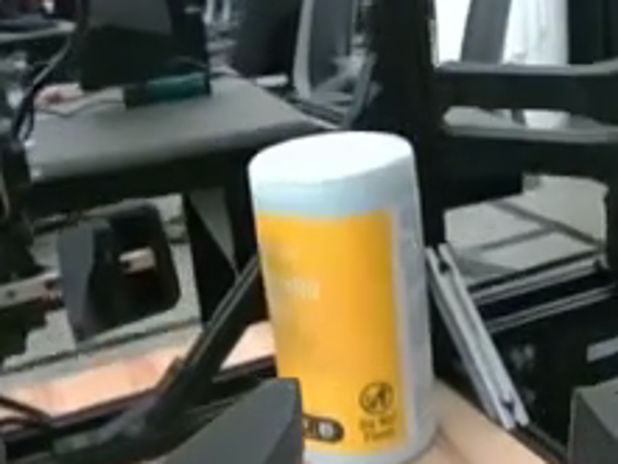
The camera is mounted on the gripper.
From the lens, the spot at pixel (127, 440) is about 649 millimeters away.
In camera coordinates, the spot at pixel (82, 303) has a depth of 453 millimeters.
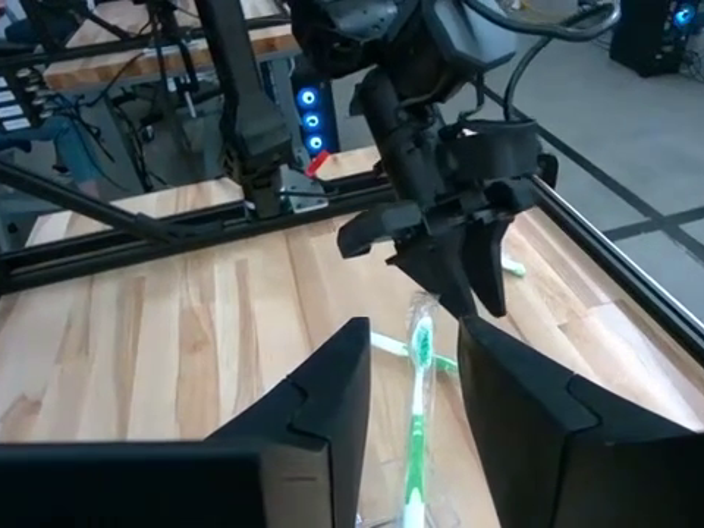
From the lens, the spot at pixel (346, 301) is about 557 millimeters away.
In camera coordinates, the spot at pixel (685, 135) has a depth of 2388 millimeters.
